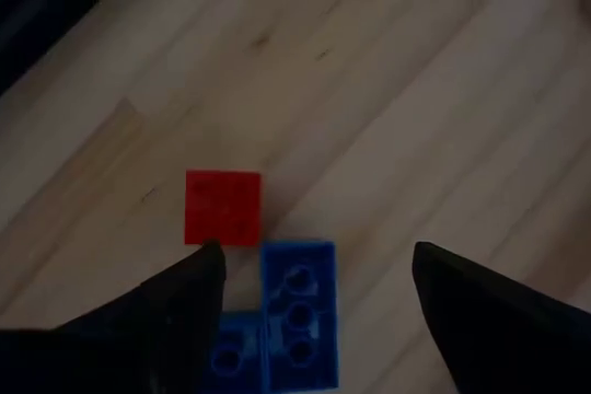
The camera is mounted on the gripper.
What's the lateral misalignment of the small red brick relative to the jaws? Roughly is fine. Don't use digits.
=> left: forty millimetres
